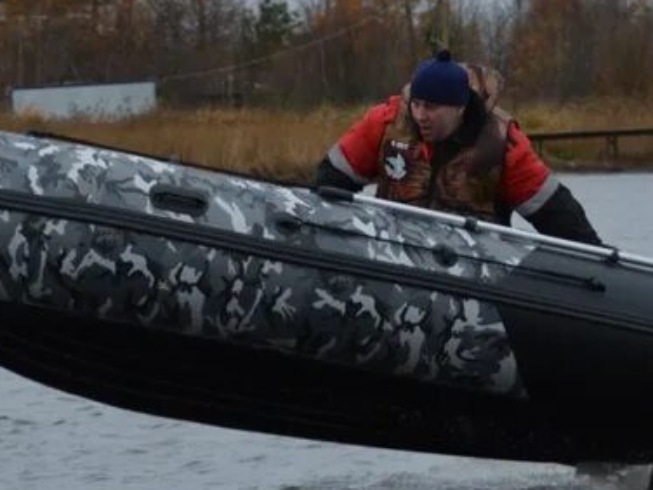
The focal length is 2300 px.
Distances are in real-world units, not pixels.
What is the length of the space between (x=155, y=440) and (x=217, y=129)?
26592mm

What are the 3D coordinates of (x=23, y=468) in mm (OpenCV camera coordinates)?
(-1532, 1129, 11670)

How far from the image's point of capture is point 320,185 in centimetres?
867

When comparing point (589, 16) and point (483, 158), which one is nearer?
point (483, 158)

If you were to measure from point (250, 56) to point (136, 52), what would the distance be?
5.09 meters

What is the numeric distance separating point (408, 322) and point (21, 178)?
149cm

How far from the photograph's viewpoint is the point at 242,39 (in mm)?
76983

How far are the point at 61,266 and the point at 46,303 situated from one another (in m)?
0.16

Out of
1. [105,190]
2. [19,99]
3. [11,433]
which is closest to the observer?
[105,190]

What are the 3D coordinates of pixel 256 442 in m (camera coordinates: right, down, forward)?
(-0.38, 1.05, 12.28)

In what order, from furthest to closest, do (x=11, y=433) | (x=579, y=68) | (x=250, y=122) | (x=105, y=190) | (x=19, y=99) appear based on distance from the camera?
(x=579, y=68) → (x=19, y=99) → (x=250, y=122) → (x=11, y=433) → (x=105, y=190)

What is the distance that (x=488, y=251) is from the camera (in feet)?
27.9

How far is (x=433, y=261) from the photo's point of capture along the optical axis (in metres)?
8.38

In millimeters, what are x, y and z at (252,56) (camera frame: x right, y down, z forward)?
(-2385, -6096, 74526)

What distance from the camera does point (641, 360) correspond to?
872 cm

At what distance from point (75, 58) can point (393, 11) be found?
36.5 feet

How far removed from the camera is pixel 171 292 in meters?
8.00

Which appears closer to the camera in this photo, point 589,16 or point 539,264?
point 539,264

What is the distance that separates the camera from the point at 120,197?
7972 mm

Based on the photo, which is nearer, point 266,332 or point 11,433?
point 266,332

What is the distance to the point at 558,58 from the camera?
2991 inches

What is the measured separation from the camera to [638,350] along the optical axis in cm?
870

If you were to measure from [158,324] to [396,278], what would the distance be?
2.89 ft
